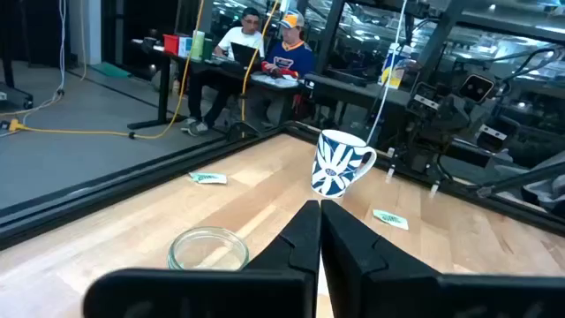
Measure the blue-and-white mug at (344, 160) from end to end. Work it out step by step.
Physical size: about 11.6 cm
Opposite edges: (336, 197), (350, 134)
Size in the image = sqrt((350 - 336)^2 + (197 - 134)^2) = 65 px
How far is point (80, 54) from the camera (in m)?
4.336
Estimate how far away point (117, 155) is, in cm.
232.6
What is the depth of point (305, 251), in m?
0.065
